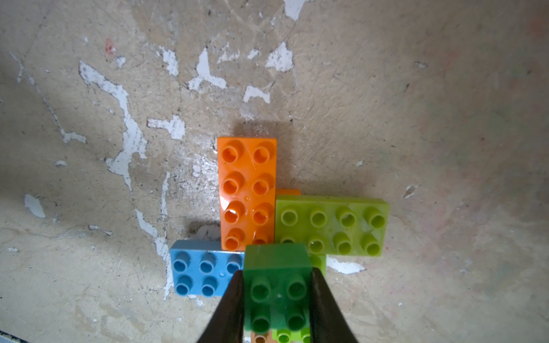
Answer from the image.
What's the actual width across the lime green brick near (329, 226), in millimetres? Approx. 32 millimetres
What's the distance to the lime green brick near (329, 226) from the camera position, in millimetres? Approx. 111 millimetres
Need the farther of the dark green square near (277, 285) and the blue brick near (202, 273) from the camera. The blue brick
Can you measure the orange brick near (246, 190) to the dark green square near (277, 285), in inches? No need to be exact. Approx. 2 inches
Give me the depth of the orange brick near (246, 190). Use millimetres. Approx. 108 millimetres
